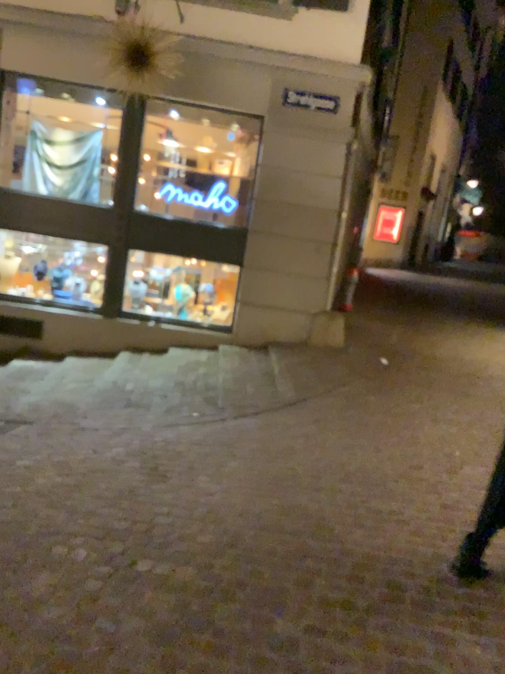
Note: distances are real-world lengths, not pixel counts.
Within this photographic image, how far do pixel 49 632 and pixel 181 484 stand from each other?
4.71 feet

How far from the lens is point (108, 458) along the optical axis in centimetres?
385

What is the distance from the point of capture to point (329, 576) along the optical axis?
244cm

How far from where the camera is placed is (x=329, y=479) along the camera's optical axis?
357cm

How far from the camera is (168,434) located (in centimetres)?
443

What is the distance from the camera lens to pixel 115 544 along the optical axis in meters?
2.64

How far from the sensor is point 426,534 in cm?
286

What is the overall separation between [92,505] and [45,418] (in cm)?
196

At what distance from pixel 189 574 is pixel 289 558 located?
47 centimetres

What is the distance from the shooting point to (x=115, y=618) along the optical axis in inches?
83.0

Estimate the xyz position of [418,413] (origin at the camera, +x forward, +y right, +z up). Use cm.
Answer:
(499, 147, -74)

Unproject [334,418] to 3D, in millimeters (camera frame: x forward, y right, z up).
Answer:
(4883, 712, -767)

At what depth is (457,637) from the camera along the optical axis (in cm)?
209

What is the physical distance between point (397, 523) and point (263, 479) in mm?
903

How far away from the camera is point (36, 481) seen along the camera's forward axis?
3.38m

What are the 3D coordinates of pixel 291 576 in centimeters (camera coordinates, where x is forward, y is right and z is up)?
(243, 17, -106)

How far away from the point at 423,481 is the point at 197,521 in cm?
150
